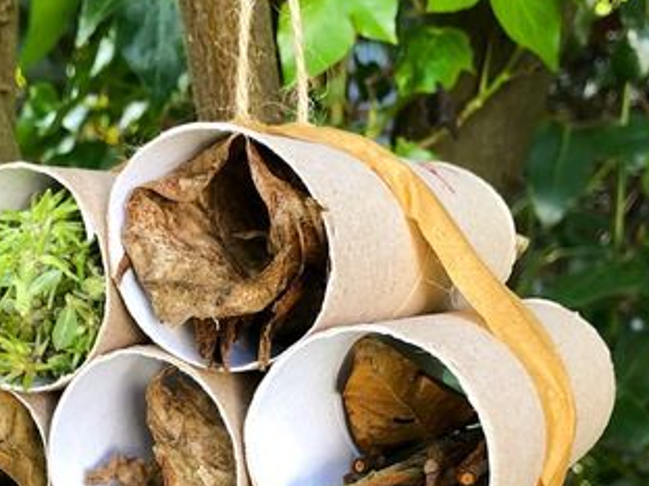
(1) How broad is the dried leaf inside tube near (229,248)? I need it in mm. Reply in plain English.
Solution: I'd put it at 36 millimeters.
(2) How long would a straight line from the cardboard tube near (350,231) to the orange ribbon near (502,329) be? I need it in mm. Reply in plain English.
Solution: I'd say 37 millimeters.
